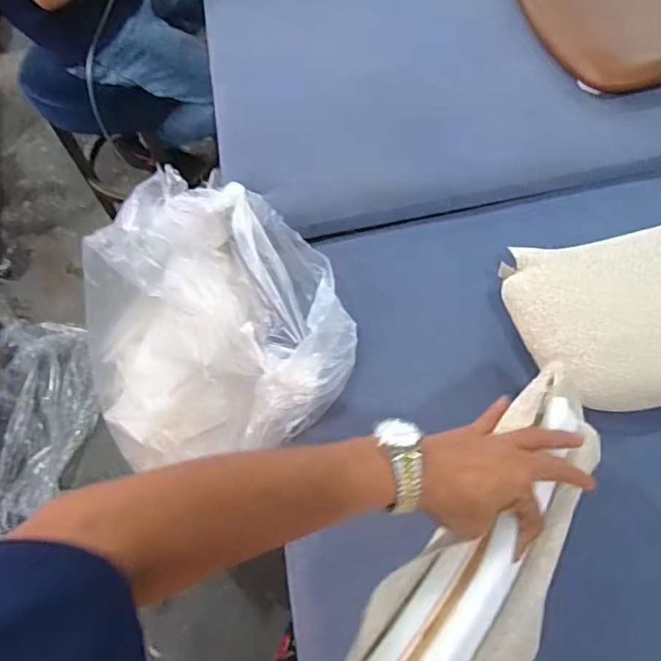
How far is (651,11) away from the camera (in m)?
1.00

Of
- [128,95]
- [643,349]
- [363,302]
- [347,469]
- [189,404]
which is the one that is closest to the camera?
[347,469]

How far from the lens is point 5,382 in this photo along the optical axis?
160.0 centimetres

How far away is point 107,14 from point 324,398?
113.0cm

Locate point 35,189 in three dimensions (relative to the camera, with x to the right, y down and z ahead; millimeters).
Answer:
(-1100, -533, 2069)

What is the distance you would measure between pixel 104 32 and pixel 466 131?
3.097 feet

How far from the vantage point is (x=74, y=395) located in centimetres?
159.5

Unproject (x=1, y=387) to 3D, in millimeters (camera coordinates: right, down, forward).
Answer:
(-922, 154, 1594)

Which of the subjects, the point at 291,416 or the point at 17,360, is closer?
the point at 291,416

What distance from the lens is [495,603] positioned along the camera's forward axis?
43.9 cm

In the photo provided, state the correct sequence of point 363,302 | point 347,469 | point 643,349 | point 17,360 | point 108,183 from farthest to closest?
point 108,183 > point 17,360 > point 363,302 > point 643,349 > point 347,469

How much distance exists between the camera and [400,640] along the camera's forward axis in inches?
16.70

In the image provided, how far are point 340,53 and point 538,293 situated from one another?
605mm

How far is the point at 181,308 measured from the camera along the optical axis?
42.59 inches

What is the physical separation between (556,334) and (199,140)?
1.20 m

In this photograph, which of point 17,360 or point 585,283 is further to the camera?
point 17,360

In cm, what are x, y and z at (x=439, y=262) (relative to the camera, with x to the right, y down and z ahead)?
(17.0, -10.7, 83.2)

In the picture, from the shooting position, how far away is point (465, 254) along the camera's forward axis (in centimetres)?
83.9

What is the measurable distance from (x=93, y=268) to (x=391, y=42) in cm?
78.6

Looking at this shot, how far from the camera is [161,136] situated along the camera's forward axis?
1.50 metres

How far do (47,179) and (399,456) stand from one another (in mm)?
2128

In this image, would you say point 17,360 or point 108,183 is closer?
point 17,360

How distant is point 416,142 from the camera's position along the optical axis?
91.2 cm
